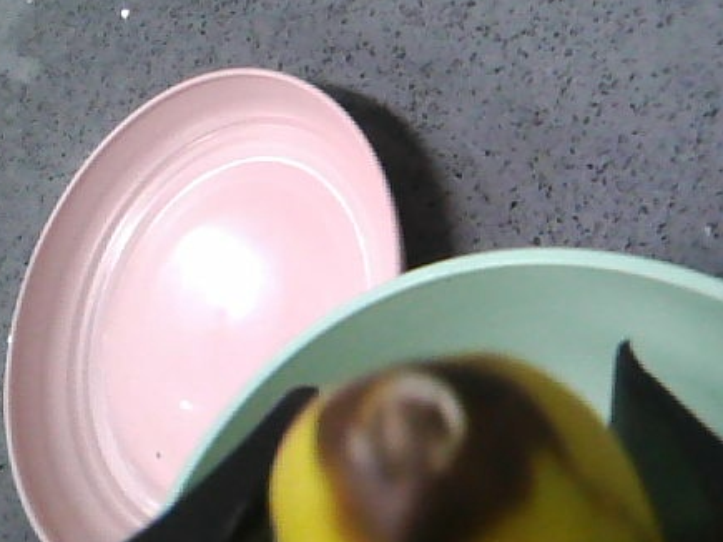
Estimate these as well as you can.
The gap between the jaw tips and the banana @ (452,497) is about 1.6 inches.
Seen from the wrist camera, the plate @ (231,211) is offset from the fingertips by 3.8 inches left.
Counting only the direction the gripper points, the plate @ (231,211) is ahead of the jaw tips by 8.7 inches.
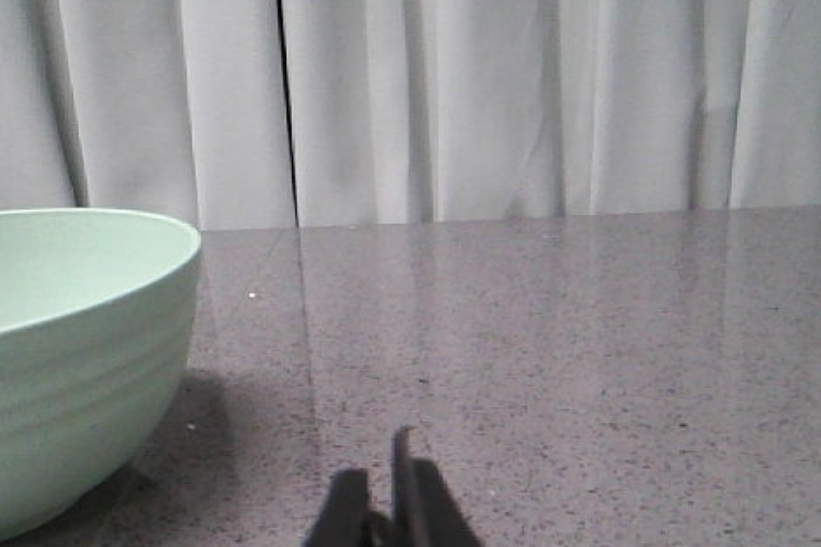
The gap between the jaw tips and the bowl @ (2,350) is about 6.9 inches.
